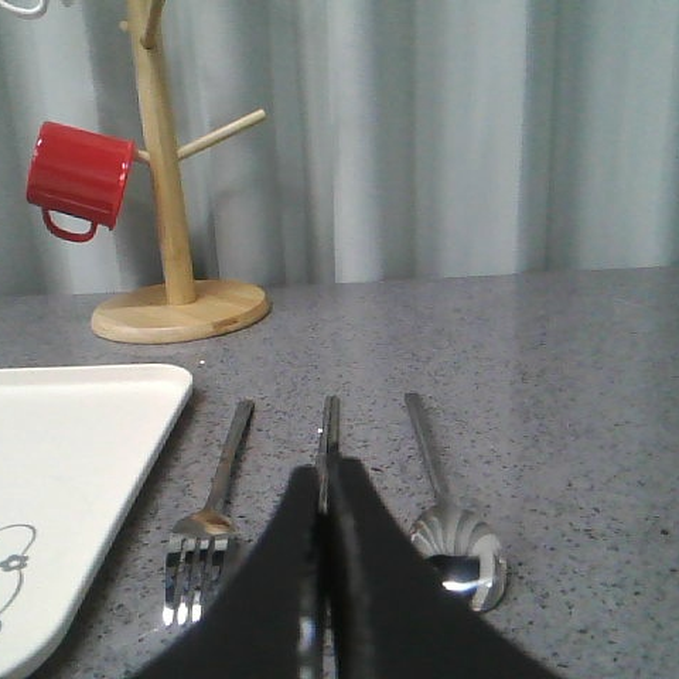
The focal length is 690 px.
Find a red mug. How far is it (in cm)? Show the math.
Pixel: (79, 170)
Edges: (29, 173), (122, 196)
Apparent size = sqrt((122 - 29)**2 + (196 - 173)**2) = 96 px
Real size ~ 6.8 cm
Depth = focal length * real size / apparent size = 690 * 6.8 / 96 = 48.9 cm
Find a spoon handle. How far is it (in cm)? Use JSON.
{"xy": [412, 399], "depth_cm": 41.4}
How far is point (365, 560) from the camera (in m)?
0.082
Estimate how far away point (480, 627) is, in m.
0.069
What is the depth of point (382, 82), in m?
0.619
